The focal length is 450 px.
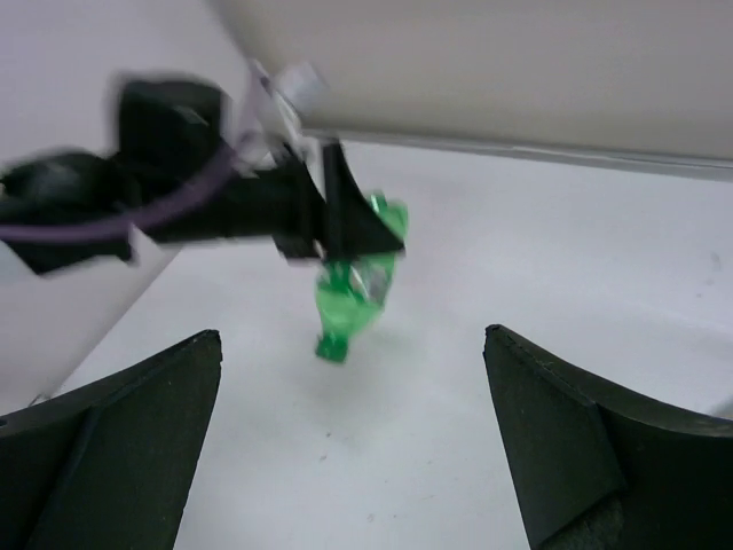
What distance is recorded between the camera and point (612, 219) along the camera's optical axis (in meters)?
0.563

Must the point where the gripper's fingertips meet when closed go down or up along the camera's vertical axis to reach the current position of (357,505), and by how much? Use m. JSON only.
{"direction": "down", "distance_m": 0.221}

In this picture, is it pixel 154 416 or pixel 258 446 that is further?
pixel 258 446

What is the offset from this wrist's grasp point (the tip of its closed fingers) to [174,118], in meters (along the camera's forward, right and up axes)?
(0.126, -0.114, 0.117)

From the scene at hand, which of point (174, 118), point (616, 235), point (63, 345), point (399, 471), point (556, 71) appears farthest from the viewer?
point (63, 345)

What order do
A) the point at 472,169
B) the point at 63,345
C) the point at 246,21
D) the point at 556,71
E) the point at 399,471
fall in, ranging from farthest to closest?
the point at 246,21
the point at 63,345
the point at 472,169
the point at 556,71
the point at 399,471

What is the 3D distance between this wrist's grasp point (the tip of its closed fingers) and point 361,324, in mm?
244

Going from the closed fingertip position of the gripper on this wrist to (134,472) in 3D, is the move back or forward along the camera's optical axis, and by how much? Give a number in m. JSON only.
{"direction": "back", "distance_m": 0.055}

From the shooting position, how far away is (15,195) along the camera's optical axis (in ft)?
0.940

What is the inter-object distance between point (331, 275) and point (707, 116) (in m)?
0.503

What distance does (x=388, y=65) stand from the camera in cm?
76.6

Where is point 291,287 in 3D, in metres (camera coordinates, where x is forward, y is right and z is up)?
(0.712, -0.121, -0.014)

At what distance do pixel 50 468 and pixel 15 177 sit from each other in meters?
0.317

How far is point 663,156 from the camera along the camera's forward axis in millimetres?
597

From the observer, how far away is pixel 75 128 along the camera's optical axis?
29.12 inches

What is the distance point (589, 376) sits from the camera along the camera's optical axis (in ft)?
0.320

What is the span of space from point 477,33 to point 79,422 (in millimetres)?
688

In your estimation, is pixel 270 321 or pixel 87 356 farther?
pixel 87 356

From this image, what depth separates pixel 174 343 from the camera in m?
0.741

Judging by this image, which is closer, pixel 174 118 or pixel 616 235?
pixel 174 118

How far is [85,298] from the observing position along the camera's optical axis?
2.644 feet

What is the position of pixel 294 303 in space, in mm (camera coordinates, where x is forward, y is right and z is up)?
(689, -112, -38)

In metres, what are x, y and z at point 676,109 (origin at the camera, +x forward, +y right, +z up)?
(0.554, 0.381, 0.209)

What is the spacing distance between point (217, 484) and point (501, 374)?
0.530 metres

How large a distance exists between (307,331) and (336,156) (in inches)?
13.43

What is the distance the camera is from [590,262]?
1.769 feet
